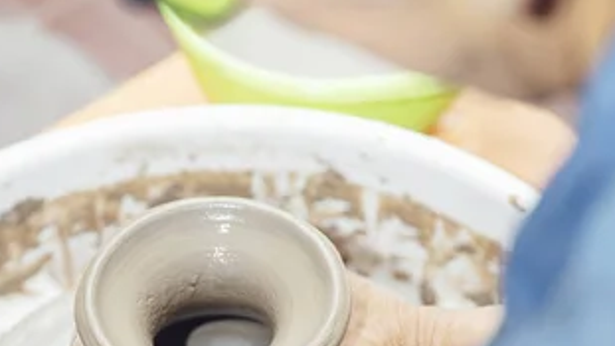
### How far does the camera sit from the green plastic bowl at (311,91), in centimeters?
I'd estimate 136.0 cm.

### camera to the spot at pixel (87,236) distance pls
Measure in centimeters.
I'd say 140.5 cm.

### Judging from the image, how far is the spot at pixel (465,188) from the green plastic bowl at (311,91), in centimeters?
Roughly 12.6 cm in a straight line.

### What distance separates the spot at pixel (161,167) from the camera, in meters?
It's roughly 1.384 m from the lens.

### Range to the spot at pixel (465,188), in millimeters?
I'd estimate 1347 mm.

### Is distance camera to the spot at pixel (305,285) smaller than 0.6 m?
No.

